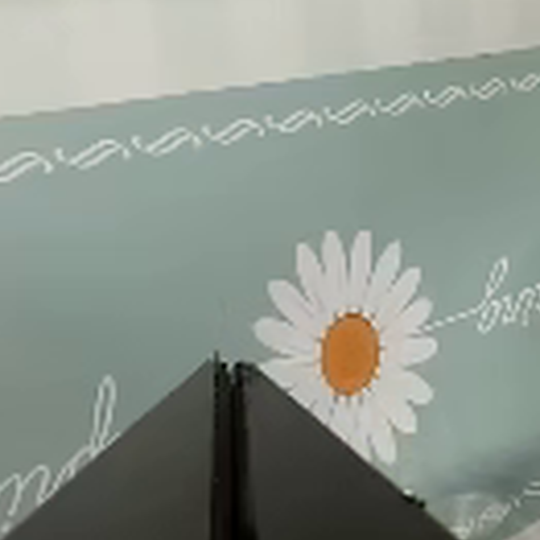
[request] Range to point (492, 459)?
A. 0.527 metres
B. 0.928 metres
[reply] A. 0.527 metres
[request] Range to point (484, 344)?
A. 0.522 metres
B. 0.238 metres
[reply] A. 0.522 metres
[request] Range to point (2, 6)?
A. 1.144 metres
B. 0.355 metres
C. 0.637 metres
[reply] B. 0.355 metres
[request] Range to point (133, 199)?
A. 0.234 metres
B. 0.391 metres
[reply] B. 0.391 metres
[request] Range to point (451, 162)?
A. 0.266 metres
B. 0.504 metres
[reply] B. 0.504 metres
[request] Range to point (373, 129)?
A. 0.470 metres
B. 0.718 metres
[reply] A. 0.470 metres
